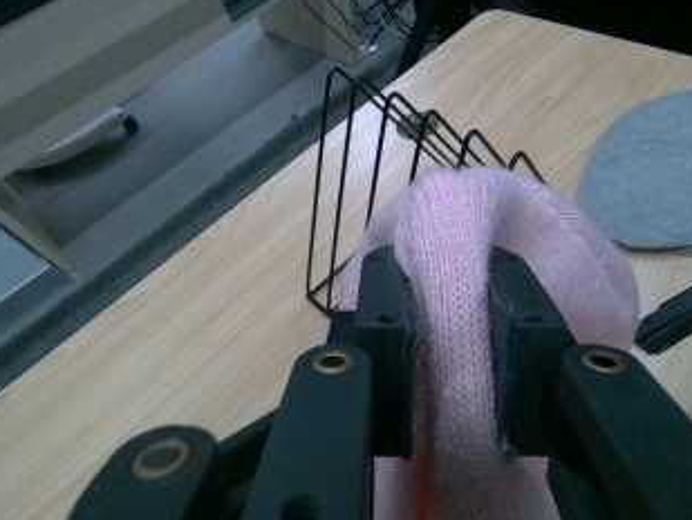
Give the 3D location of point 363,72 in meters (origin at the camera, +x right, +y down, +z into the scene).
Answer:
(0.066, -0.655, 1.697)

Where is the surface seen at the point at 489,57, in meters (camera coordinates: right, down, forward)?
(0.180, -0.255, 0.594)

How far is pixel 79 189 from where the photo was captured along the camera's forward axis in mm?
1693

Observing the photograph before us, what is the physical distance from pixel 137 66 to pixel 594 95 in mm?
1193

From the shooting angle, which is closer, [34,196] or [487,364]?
[487,364]

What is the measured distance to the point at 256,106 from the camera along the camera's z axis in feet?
5.70

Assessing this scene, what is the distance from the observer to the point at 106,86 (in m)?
1.29

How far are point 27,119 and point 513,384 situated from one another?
56.30 inches

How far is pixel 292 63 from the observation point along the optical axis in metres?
1.85

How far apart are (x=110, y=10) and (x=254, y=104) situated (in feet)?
1.93

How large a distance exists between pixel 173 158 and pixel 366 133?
1.27 m

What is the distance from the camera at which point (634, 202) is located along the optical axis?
0.40m

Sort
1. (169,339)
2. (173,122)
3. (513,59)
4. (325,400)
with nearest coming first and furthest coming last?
1. (325,400)
2. (169,339)
3. (513,59)
4. (173,122)

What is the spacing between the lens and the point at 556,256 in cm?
12.5

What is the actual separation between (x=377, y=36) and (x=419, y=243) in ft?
6.23

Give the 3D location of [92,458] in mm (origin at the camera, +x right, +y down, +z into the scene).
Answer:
(-200, 158, 405)

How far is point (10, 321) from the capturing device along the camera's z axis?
54.67 inches

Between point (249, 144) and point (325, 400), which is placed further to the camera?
point (249, 144)

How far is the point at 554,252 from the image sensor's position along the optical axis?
12.6 centimetres

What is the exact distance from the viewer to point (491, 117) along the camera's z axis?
52.4cm

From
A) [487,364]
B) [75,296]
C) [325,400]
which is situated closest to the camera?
[325,400]

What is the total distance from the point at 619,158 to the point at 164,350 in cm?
45.6

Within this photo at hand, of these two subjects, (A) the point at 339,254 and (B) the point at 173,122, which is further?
(B) the point at 173,122
